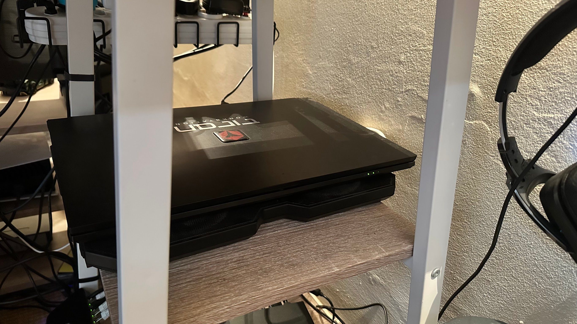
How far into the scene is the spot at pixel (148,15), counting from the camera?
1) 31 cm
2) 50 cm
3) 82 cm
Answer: 1
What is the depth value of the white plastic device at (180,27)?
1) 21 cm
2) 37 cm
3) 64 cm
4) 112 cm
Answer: 3
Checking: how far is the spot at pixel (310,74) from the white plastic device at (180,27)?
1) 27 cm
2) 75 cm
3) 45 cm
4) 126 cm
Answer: 1
